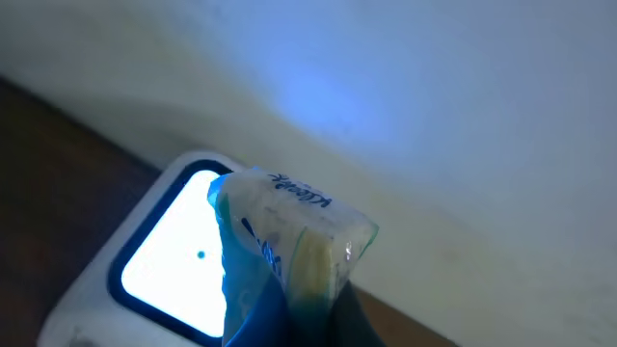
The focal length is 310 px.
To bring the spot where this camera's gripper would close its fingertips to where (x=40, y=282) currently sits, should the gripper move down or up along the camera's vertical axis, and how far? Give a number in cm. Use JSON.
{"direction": "down", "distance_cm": 2.9}

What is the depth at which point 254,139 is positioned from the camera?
0.733 ft

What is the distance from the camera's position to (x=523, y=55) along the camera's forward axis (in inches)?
5.87

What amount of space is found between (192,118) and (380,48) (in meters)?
0.14

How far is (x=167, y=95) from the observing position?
0.22m

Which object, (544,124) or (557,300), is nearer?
(544,124)

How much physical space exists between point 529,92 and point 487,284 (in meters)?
0.18

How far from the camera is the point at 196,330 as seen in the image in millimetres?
150

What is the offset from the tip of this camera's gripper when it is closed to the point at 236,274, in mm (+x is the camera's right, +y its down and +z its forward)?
(-22, -2, 6)

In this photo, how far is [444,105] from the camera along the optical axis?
175 mm

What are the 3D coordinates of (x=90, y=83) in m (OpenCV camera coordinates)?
(-0.157, -0.065, 0.226)

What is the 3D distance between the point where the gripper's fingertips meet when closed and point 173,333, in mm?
90

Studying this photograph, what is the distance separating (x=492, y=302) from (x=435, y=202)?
139 millimetres

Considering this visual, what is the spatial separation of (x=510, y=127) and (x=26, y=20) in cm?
30.8

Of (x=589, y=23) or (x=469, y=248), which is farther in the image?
(x=469, y=248)

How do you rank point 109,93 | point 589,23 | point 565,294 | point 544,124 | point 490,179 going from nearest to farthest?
1. point 589,23
2. point 544,124
3. point 490,179
4. point 109,93
5. point 565,294

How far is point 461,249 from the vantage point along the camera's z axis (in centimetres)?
24.7

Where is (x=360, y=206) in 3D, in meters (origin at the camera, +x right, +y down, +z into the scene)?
(0.042, 0.027, 0.242)

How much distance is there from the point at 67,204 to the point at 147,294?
112 millimetres

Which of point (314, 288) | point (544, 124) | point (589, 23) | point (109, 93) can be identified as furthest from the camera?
point (109, 93)

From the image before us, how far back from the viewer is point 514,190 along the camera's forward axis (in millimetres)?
200

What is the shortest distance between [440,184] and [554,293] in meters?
0.15

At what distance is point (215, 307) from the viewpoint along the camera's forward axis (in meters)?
0.16

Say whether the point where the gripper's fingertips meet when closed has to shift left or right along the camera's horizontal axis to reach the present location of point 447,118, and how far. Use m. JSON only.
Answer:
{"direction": "right", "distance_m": 0.082}

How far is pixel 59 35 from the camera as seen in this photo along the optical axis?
0.20 metres

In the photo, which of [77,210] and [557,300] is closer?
[77,210]

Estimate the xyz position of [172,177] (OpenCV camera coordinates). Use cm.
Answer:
(-7.2, 0.3, 16.9)
